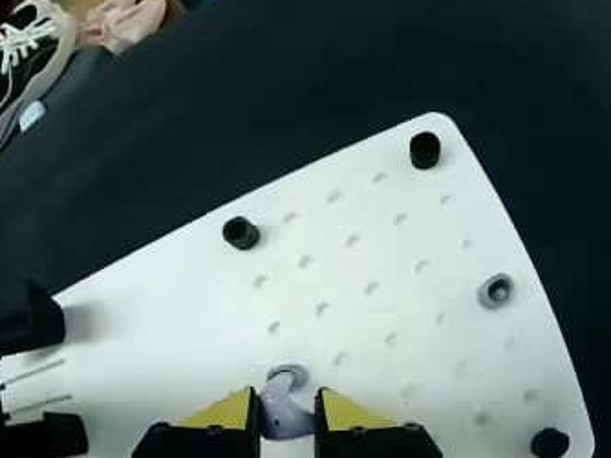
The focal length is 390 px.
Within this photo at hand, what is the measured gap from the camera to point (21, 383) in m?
0.174

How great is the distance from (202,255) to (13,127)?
560 millimetres

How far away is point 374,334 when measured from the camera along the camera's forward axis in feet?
0.442

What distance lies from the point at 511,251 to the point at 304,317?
0.271 ft

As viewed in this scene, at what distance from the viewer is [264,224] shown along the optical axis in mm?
160

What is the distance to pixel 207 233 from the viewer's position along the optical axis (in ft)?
0.547

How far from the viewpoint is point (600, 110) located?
0.141 metres

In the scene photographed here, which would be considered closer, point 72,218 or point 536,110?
point 536,110

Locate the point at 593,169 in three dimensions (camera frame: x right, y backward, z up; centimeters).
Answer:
(12.8, -13.5, 2.8)

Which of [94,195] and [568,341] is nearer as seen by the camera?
[568,341]

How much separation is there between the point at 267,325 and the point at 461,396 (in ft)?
0.256

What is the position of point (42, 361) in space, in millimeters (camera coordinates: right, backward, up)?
(-149, -173, -74)

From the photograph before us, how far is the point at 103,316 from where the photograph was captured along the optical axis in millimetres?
170

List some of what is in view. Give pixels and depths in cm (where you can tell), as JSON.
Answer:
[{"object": "earbud", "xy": [284, 403]}, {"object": "white board", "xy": [390, 262], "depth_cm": 14.2}]

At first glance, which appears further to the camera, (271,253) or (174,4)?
(174,4)

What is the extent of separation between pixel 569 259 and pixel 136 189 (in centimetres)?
21.4

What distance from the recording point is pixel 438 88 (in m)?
0.168

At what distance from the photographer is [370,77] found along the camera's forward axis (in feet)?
0.589
